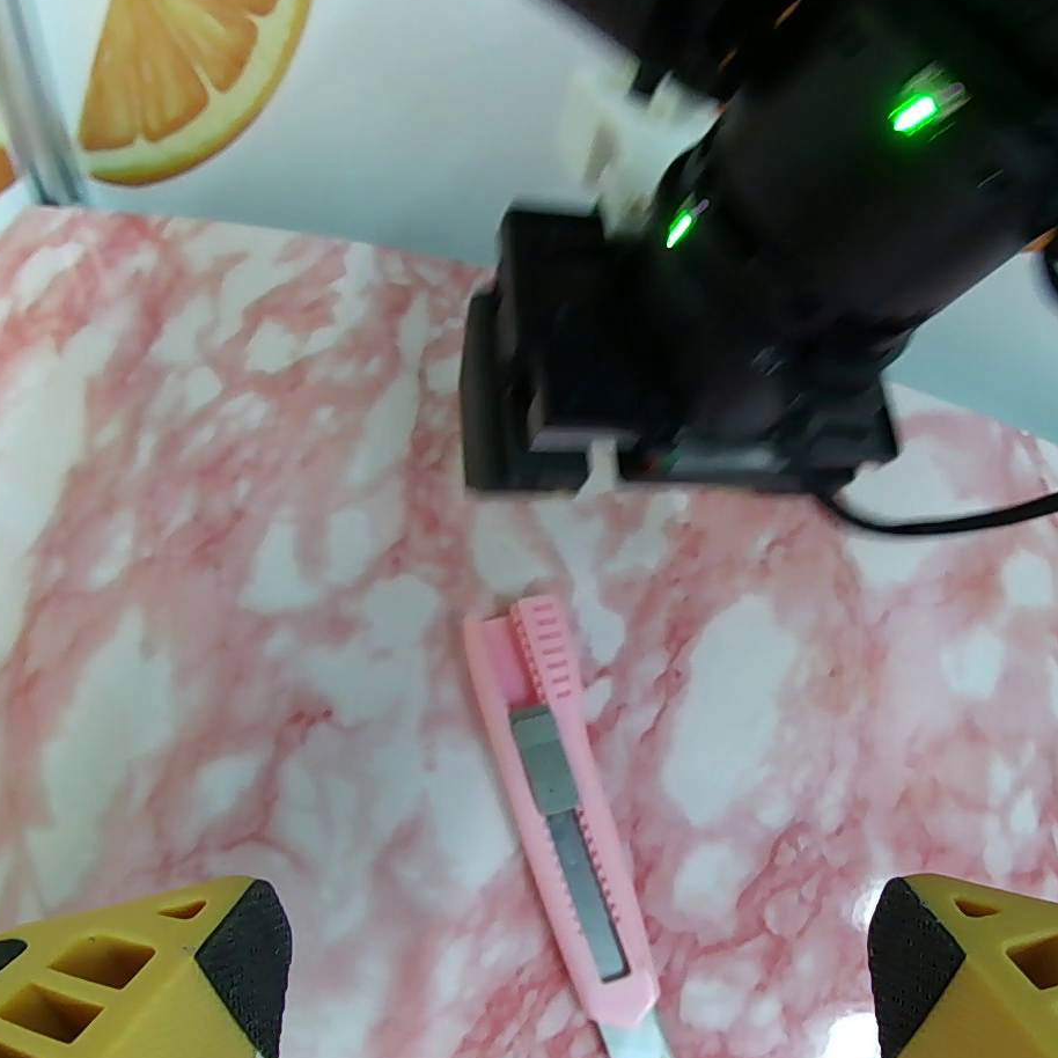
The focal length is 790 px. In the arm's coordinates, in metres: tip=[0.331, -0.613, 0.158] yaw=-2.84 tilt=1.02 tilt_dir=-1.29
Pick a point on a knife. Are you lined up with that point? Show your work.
Knife: pixel (570, 836)
Going straight down, the gripper lands at: (517, 942)
Error right in the picture ≈ 0.015 m
Error up in the picture ≈ 0.033 m
Picture right, in the arm's axes = (cos(yaw), sin(yaw)) = (cos(-2.84), sin(-2.84)) = (-0.955, -0.297)
Picture up, in the arm's axes = (-sin(yaw), cos(yaw)) = (0.297, -0.955)
Move = error right × picture right + error up × picture up = 0.015 × (-0.955, -0.297) + 0.033 × (0.297, -0.955) = (-0.005, -0.036) m
Goal = tip + move = (0.331, -0.613) + (-0.005, -0.036) = (0.326, -0.649) m
Length of the move = √((-0.005)² + (-0.036)²) = 0.036 m
Lined up (within 0.02 m)? 0.036 ≥ 0.02, so no
